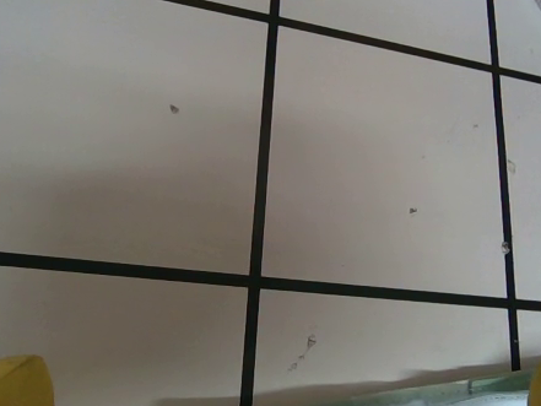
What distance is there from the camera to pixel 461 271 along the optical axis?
179 mm

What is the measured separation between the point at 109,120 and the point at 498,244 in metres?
0.150

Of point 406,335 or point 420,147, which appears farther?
point 420,147

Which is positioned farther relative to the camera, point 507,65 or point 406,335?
point 507,65

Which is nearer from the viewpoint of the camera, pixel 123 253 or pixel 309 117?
pixel 123 253

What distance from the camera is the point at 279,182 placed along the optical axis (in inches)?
6.69

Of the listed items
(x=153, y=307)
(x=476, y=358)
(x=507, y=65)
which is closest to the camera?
(x=153, y=307)

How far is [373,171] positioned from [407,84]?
0.042 meters

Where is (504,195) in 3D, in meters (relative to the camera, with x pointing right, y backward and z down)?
(0.094, -0.192, -0.003)

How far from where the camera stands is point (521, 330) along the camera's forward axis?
17.9cm

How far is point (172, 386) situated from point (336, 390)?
52mm

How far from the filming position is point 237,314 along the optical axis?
15.5 centimetres

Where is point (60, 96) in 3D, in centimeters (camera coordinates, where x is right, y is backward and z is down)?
(-6.8, -15.9, -3.5)

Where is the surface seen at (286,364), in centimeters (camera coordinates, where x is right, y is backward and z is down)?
(0.5, -15.5, 5.2)

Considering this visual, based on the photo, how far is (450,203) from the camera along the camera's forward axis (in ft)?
0.607

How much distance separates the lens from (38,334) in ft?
0.460

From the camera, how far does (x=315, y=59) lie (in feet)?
0.611

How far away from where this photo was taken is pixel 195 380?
0.147 meters

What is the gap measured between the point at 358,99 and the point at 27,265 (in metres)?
0.128

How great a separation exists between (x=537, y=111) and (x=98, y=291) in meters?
0.191

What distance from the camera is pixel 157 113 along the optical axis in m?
0.166

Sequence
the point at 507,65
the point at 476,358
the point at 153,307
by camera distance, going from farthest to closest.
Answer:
the point at 507,65 → the point at 476,358 → the point at 153,307

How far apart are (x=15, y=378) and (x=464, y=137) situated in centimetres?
17.4
